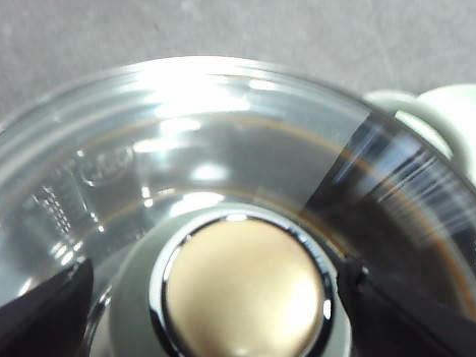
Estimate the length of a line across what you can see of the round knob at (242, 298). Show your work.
True span ≈ 3.9 cm
Edges: (166, 298), (322, 298)
Span in the image = 322 - 166 = 156 px
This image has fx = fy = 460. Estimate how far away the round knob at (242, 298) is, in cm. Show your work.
Distance = focal length × true span / span in the image = 460 × 3.9 / 156 = 11.5 cm
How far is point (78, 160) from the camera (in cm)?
20.6
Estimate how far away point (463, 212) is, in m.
0.195
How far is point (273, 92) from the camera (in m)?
0.222
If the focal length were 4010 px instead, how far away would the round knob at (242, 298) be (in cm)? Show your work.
Distance = focal length × true span / span in the image = 4010 × 3.9 / 156 = 100.2 cm
